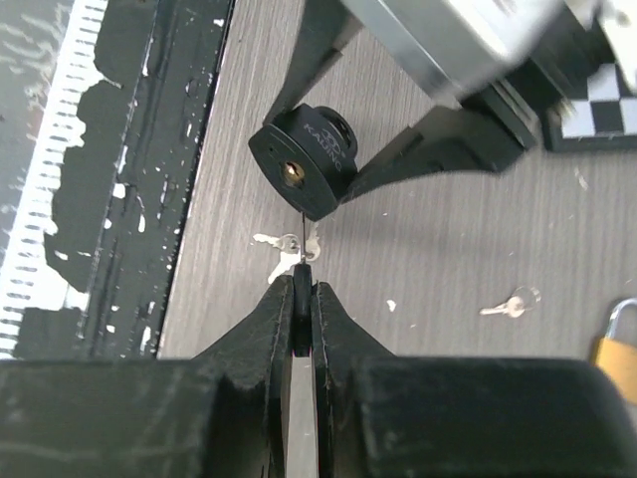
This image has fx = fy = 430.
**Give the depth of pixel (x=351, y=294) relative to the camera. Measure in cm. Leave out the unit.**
38.6

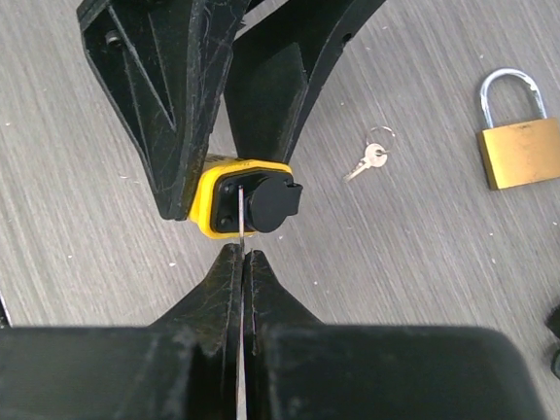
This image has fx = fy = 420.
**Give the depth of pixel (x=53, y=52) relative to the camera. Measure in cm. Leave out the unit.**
32.4

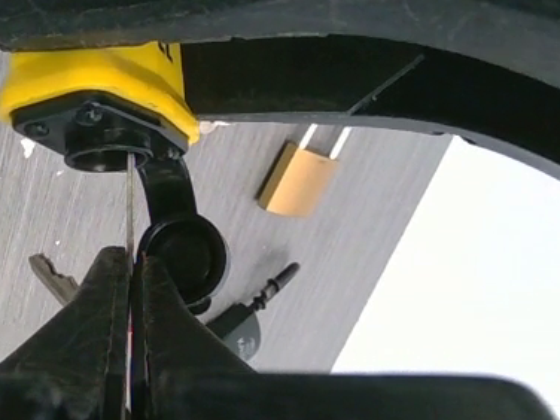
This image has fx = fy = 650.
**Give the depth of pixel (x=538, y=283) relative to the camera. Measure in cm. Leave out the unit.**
69.3

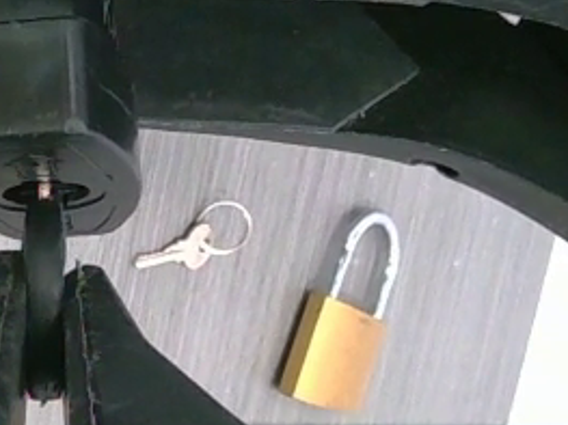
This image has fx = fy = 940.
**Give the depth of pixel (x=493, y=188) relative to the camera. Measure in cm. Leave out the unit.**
18.3

